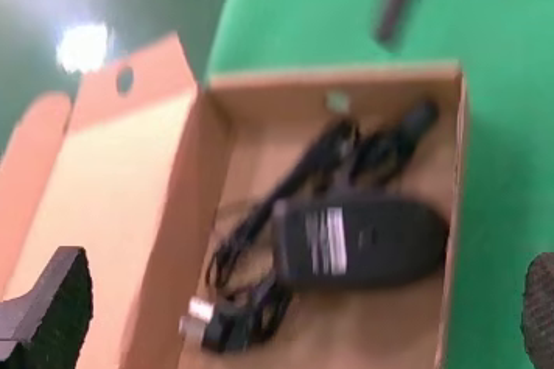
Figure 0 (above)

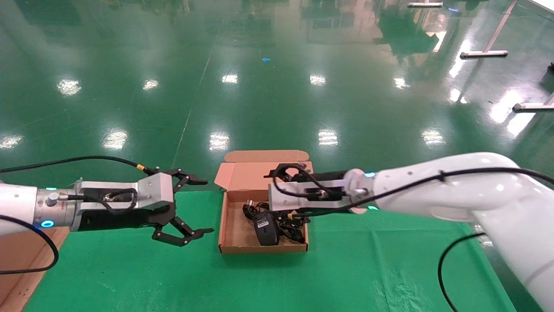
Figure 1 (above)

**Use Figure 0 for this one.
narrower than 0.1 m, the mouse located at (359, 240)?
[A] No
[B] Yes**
B

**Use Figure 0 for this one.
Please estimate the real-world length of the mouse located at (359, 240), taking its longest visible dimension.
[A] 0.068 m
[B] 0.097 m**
B

